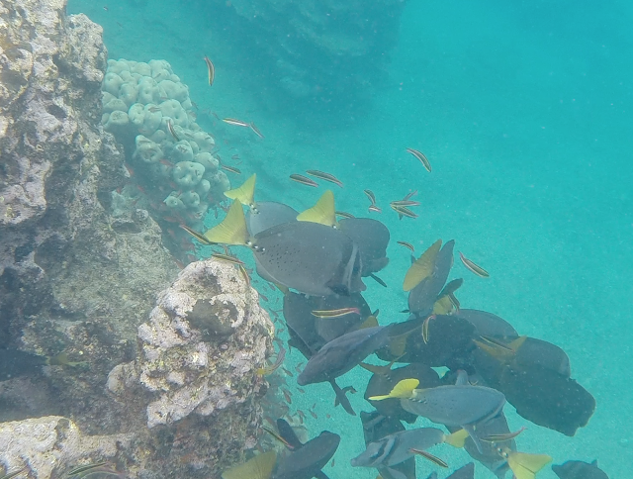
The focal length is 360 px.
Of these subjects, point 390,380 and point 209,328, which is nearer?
point 209,328

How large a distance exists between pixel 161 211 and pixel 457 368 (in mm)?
5316

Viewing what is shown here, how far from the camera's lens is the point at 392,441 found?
9.41 feet

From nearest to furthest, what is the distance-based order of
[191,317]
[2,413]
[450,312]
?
1. [191,317]
2. [2,413]
3. [450,312]

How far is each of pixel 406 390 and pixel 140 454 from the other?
70.4 inches

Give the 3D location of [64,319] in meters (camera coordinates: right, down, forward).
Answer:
(-2.07, 0.65, 2.95)

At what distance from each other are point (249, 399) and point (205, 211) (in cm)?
500

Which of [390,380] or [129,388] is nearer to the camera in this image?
[129,388]

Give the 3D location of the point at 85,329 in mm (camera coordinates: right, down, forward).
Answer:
(-1860, 721, 2895)

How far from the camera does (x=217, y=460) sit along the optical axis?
7.73 ft

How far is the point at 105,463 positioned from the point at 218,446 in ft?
2.29

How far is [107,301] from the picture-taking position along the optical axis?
3.24 m

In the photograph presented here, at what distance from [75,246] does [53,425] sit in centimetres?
177

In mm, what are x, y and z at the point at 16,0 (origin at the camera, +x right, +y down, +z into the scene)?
(-2351, -1871, 2814)

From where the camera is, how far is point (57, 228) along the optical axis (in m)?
2.94

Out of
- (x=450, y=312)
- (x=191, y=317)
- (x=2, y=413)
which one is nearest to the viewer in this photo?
(x=191, y=317)

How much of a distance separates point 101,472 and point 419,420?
6.81 meters

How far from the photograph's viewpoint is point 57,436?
6.82 ft

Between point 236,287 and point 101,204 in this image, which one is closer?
point 236,287

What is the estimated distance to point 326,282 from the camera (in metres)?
2.54

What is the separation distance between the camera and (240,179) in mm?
11930

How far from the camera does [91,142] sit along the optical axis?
3.88m

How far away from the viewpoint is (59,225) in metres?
2.94
